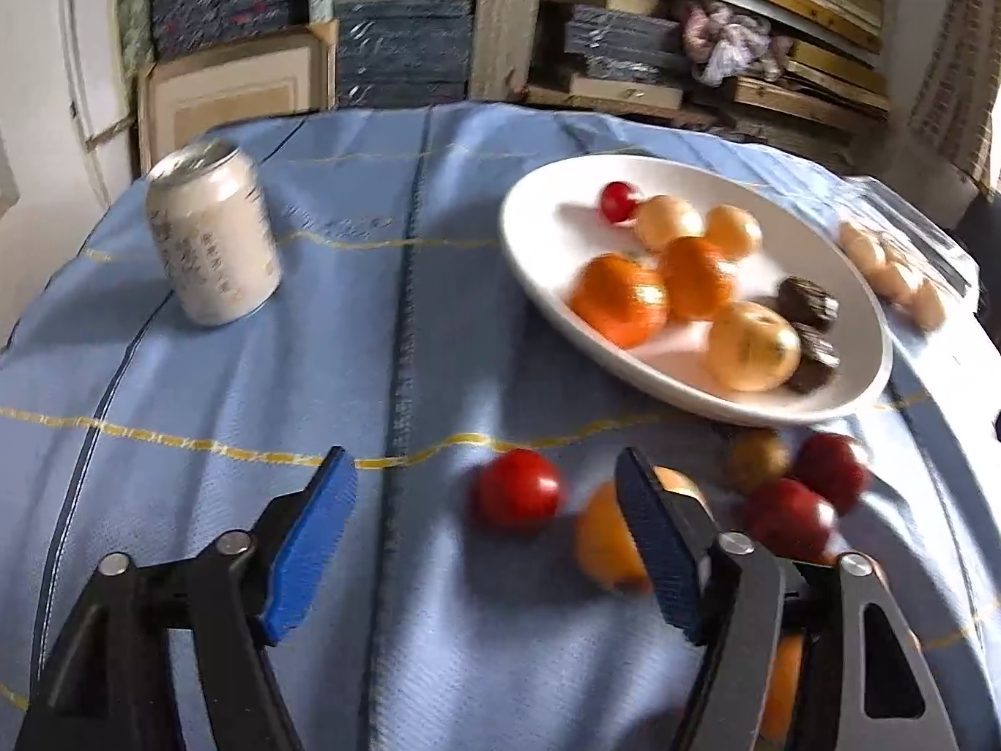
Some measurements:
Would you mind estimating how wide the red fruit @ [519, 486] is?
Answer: 3.1 centimeters
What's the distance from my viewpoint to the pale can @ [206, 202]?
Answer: 17.3 centimeters
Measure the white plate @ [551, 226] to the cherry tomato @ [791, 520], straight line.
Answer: 21.9 centimeters
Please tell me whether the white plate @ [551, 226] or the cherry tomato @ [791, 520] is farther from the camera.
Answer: the white plate
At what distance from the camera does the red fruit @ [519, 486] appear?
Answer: 14.5 centimeters
